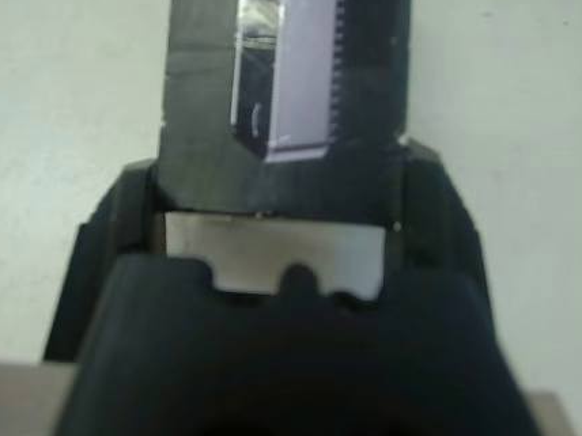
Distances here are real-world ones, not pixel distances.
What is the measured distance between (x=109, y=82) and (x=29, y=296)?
7.5 centimetres

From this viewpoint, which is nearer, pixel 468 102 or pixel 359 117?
pixel 359 117

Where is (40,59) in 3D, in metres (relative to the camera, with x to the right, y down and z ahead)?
(-0.089, -0.056, 0.134)

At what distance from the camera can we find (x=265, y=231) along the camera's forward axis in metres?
0.127

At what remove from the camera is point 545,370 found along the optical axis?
4.90 inches

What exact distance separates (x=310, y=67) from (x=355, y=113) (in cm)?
1.5

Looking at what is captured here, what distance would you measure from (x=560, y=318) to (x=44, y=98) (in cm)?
18.1

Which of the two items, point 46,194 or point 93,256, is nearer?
point 93,256

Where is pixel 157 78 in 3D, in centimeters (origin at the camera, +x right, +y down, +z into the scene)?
(-4.8, -5.0, 13.8)

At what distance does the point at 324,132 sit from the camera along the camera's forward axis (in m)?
0.089

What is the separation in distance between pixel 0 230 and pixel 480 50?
0.183 m

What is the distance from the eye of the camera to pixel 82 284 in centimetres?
6.9

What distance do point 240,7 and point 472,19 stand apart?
0.391 feet

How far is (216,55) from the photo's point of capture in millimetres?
92

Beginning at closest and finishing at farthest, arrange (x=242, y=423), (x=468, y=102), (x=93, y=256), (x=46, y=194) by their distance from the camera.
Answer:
(x=242, y=423) < (x=93, y=256) < (x=46, y=194) < (x=468, y=102)

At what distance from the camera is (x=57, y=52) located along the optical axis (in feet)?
0.445

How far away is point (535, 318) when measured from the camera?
0.129 meters

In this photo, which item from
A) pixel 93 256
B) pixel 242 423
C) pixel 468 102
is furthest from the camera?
pixel 468 102

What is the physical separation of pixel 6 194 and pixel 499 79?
7.05 inches

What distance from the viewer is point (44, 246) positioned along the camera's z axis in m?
0.115

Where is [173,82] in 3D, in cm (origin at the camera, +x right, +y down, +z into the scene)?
(-2.8, -3.3, 9.3)

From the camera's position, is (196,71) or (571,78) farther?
(571,78)

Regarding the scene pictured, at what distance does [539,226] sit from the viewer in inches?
5.47
